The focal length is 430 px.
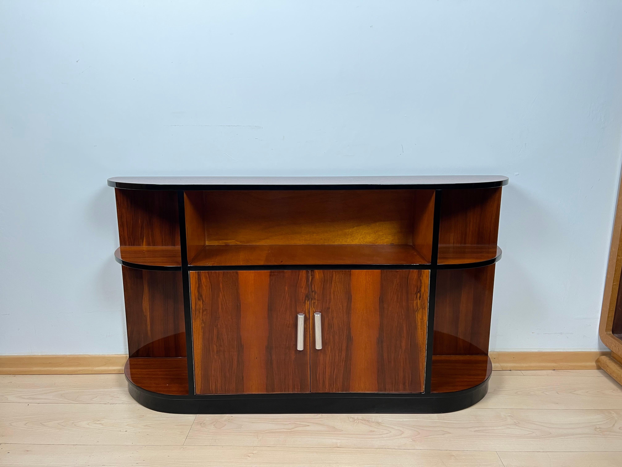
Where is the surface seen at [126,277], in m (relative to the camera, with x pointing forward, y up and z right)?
(1.90, -0.19, -0.81)

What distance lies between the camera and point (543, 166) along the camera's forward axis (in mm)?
1890

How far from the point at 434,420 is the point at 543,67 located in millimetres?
1514

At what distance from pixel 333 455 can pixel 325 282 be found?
1.96 feet

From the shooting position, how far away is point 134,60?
178 cm

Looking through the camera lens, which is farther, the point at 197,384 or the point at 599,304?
the point at 599,304

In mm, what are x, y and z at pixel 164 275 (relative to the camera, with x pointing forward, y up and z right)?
(1927, -188, -657)

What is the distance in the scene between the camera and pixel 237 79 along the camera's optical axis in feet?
5.88

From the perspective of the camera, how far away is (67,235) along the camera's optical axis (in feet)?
6.32

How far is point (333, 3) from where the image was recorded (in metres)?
1.74

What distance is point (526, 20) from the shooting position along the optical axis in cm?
177

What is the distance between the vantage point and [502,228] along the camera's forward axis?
6.34 feet

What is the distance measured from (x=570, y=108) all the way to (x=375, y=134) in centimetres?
84

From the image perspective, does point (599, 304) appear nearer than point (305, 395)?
No

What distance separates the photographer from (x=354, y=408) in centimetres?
171

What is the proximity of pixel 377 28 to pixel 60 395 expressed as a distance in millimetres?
2050

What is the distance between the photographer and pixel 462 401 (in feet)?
5.69

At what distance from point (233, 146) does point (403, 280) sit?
35.6 inches

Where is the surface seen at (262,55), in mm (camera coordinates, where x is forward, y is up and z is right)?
(1774, 730, -201)

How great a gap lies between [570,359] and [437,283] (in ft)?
2.55
